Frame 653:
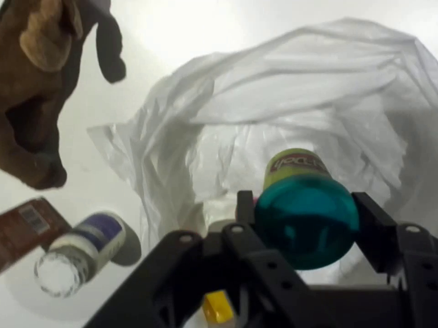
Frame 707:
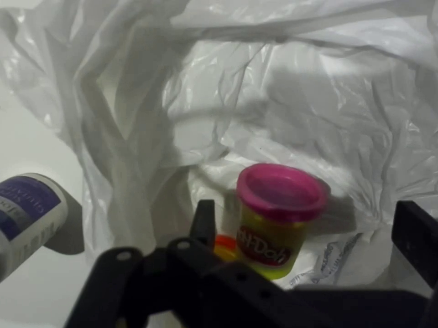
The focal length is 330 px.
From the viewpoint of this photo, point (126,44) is 0.181 metres away.
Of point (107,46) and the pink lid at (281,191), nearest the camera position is point (107,46).
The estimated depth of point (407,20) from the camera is 0.156 metres.
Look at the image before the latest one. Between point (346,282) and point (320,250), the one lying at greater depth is point (346,282).
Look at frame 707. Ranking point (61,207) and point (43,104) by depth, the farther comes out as point (61,207).
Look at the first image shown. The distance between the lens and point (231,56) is 0.248 metres.
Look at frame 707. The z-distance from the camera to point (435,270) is 0.122 metres.
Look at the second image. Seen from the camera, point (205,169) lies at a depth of 0.217 metres.
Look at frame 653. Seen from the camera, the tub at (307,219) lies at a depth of 0.153 metres.
